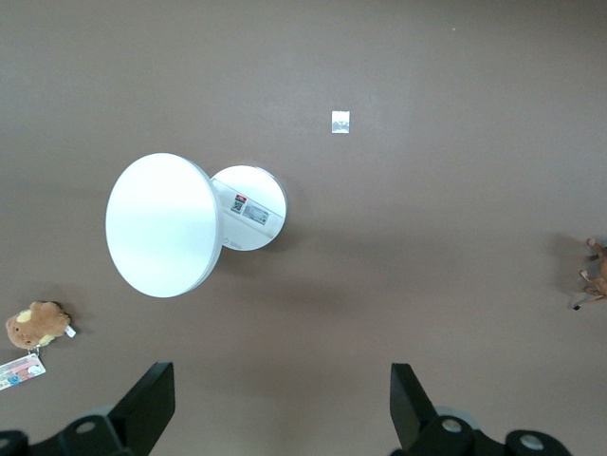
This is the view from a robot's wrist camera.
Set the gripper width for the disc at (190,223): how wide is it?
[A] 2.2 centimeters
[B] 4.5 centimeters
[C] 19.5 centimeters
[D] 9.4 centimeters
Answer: [D]
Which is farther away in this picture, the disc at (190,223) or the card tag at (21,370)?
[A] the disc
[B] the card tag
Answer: [B]
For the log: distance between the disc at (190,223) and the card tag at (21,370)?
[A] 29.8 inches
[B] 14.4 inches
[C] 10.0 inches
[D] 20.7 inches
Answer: [D]
